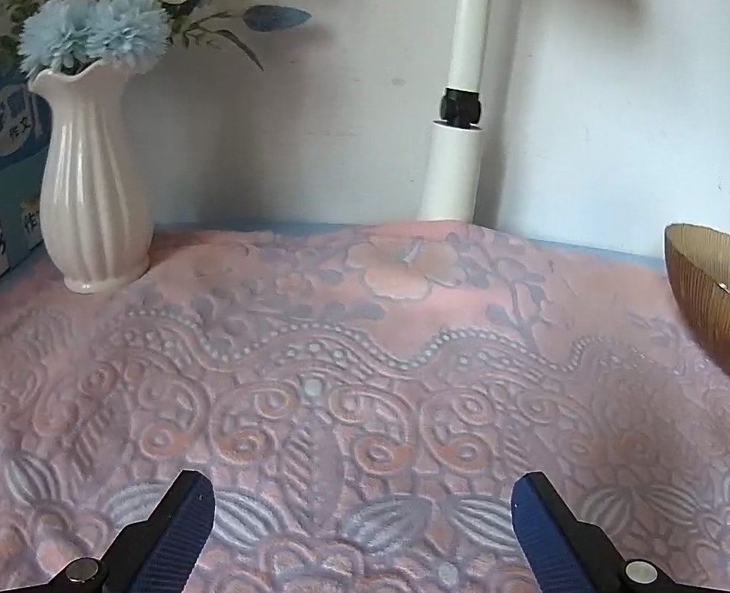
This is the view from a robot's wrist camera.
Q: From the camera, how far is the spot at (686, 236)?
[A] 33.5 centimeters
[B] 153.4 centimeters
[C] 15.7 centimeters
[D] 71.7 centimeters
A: A
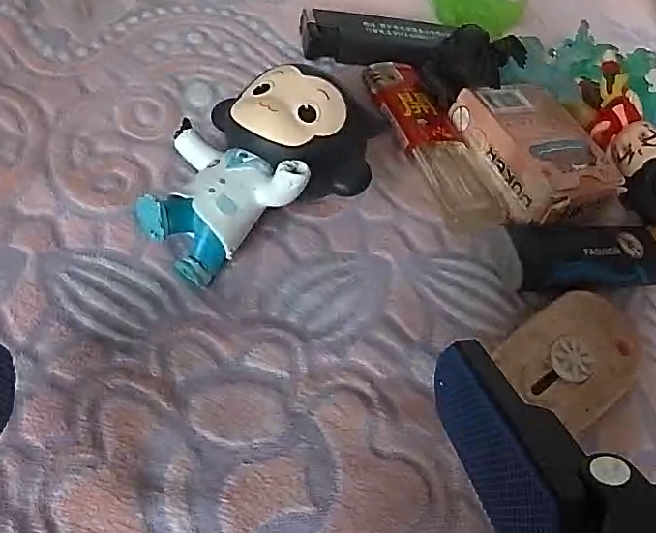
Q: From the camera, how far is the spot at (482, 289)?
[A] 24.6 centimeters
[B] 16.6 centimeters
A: B
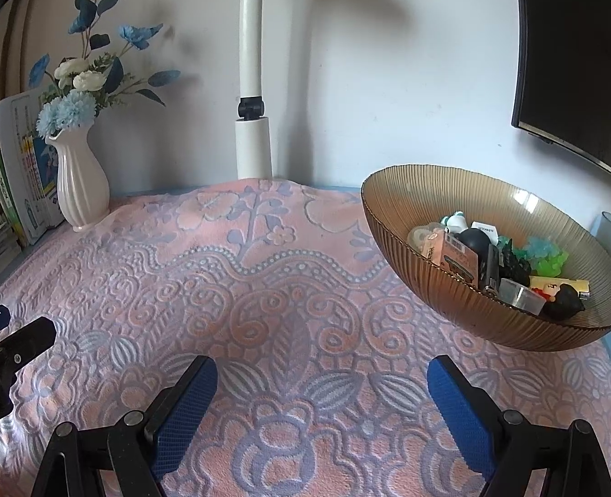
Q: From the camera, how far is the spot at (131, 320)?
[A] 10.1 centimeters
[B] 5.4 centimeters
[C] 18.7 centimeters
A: C
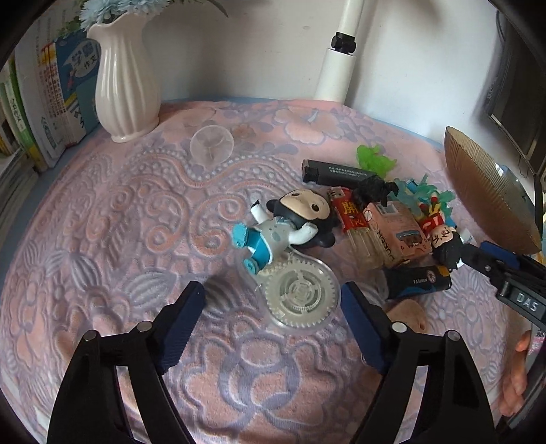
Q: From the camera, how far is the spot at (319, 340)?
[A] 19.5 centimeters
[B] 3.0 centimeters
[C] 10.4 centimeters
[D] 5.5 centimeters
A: C
